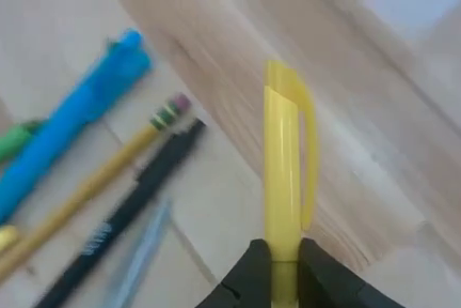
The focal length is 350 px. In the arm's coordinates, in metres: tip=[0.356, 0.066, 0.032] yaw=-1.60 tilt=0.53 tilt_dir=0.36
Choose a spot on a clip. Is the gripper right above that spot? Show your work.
Clip: pixel (287, 97)
Going straight down, the gripper lands at: (291, 249)
Gap right in the picture ≈ 0.004 m
Gap up in the picture ≈ 0.049 m
Picture right, in the arm's axes = (cos(yaw), sin(yaw)) = (cos(-1.60), sin(-1.60)) = (-0.029, -1.000)
Picture up, in the arm's axes = (-sin(yaw), cos(yaw)) = (1.000, -0.029)
Move = gap right × picture right + gap up × picture up = 0.004 × (-0.029, -1.000) + 0.049 × (1.000, -0.029) = (0.049, -0.005) m
New position = tip + move = (0.356, 0.066) + (0.049, -0.005) = (0.405, 0.061) m
Length of the move = √(0.049² + (-0.005)²) = 0.049 m
Lined up (within 0.02 m)? 0.049 ≥ 0.02, so no
